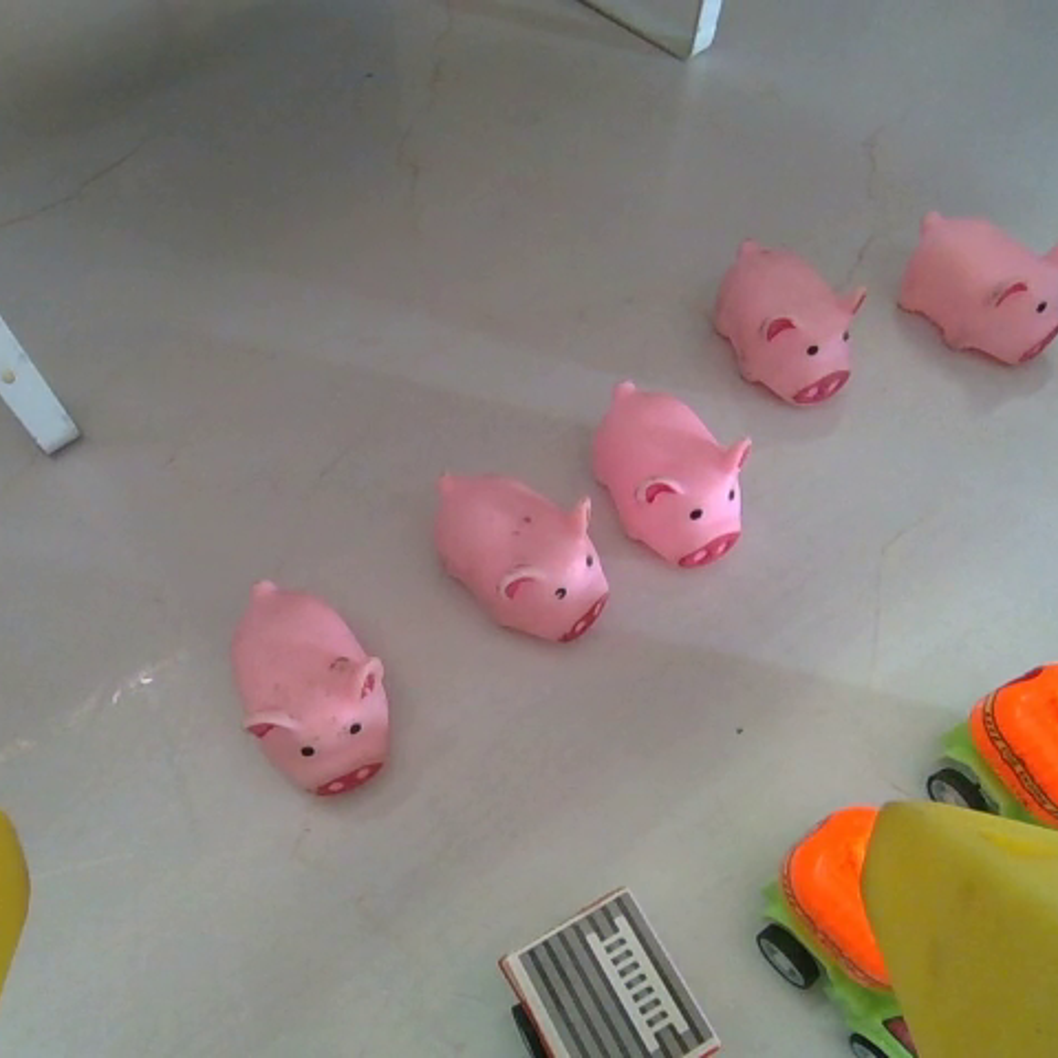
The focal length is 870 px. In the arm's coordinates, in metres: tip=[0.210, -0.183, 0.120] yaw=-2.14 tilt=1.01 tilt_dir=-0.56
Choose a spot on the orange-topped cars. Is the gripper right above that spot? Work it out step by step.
Orange-topped cars: pixel (1054, 750)
Going straight down, the gripper lands at: (456, 960)
Gap right in the picture ≈ 0.117 m
Gap up in the picture ≈ 0.031 m
Picture right, in the arm's axes = (cos(yaw), sin(yaw)) = (cos(-2.14), sin(-2.14)) = (-0.539, -0.842)
Picture up, in the arm's axes = (-sin(yaw), cos(yaw)) = (0.842, -0.539)
Move = gap right * picture right + gap up * picture up = 0.117 * (-0.539, -0.842) + 0.031 * (0.842, -0.539) = (-0.037, -0.115) m
New position = tip + move = (0.210, -0.183) + (-0.037, -0.115) = (0.173, -0.298) m
Length of the move = sqrt((-0.037)^2 + (-0.115)^2) = 0.121 m
Lined up (within 0.02 m)? 0.121 >= 0.02, so no
